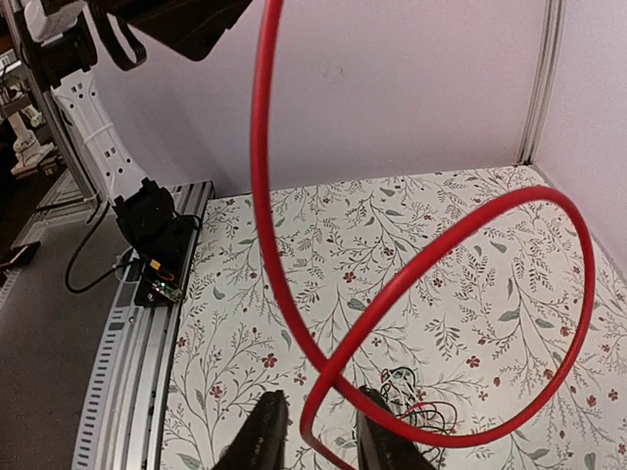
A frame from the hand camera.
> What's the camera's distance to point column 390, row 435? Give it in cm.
I'd estimate 6 cm.
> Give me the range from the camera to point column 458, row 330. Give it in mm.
386 mm.
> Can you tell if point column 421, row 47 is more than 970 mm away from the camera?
Nope
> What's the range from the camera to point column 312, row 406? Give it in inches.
3 in from the camera.
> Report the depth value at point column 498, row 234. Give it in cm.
Maybe 50 cm.
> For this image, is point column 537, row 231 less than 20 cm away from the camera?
Nope
